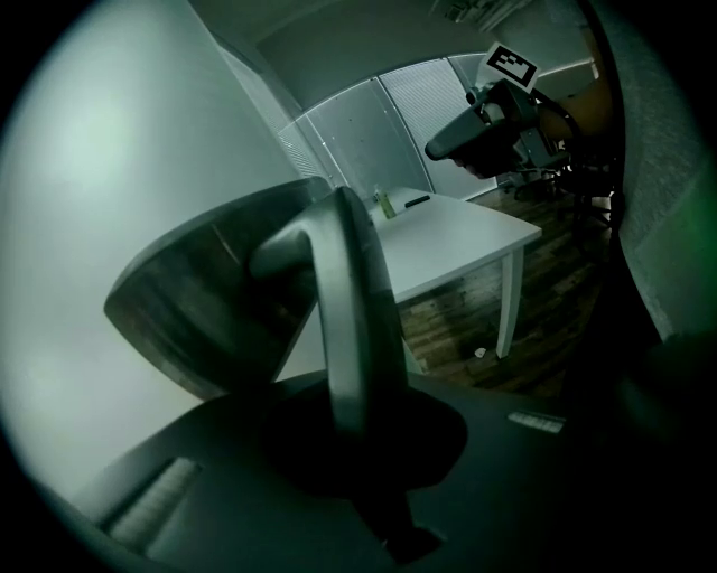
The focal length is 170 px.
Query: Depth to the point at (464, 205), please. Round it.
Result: The depth is 2 ft.
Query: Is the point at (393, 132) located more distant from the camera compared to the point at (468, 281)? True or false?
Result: true
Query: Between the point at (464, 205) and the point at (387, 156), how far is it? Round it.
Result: The distance is about 7 ft.
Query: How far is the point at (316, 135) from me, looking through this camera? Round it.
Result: Maybe 6 ft.
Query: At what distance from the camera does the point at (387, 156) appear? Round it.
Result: Looks like 7 ft.
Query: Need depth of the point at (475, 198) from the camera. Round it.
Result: About 8 ft from the camera.
